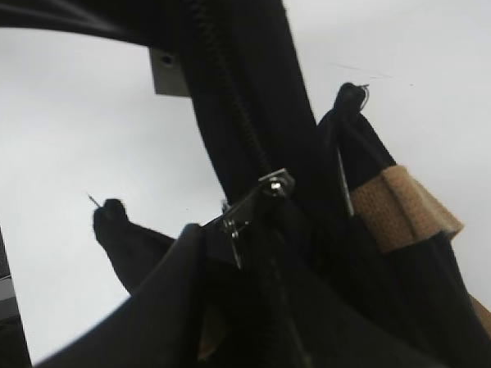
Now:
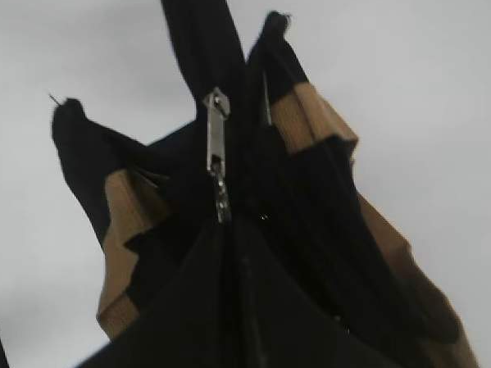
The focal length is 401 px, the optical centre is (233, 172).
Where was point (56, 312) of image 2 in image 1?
out of view
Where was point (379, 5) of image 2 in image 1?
[454, 50]
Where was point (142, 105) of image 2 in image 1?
[196, 178]
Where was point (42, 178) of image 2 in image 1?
[93, 262]
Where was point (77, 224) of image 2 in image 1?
hidden
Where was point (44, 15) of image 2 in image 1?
[98, 92]
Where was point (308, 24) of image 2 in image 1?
[373, 77]
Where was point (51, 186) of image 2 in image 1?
[102, 271]
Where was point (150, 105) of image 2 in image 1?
[204, 177]
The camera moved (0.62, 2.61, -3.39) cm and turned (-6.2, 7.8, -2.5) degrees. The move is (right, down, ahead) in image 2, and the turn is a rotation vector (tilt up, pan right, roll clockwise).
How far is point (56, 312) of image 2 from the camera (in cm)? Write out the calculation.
Match in image 1: out of view, so can't triangulate
Depth ≈ 31.1 cm
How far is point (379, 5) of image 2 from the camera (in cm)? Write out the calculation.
Match in image 1: (454, 50)
Lens distortion: small
With the camera's turn undone = (454, 50) rotated by (6.2, -7.8, 2.5) degrees = (400, 19)
Parallax in x = 400 − 379 = 21 px
Pixels from centre = 400 − 233 = 167 px
Depth = (focal length × move right − pixels from centre × move ahead) ÷ parallax = (401 × 0.62 − 167 × (-3.39)) ÷ 21 = (248.62 − (-566.13)) ÷ 21 = 814.75 ÷ 21 = 38.8 cm
